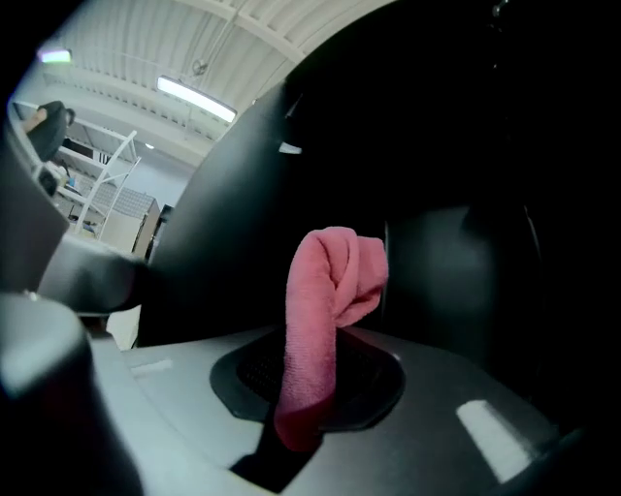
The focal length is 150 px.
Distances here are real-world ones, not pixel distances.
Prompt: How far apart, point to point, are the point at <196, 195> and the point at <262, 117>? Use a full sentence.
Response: The actual distance between the point at <196, 195> and the point at <262, 117> is close to 11.0 cm.

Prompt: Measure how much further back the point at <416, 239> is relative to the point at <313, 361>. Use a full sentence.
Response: From the viewpoint, the point at <416, 239> is farther than the point at <313, 361> by approximately 18.1 cm.

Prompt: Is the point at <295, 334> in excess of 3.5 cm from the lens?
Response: yes

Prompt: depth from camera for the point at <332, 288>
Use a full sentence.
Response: Measured from the camera, the point at <332, 288> is 8.8 cm away.

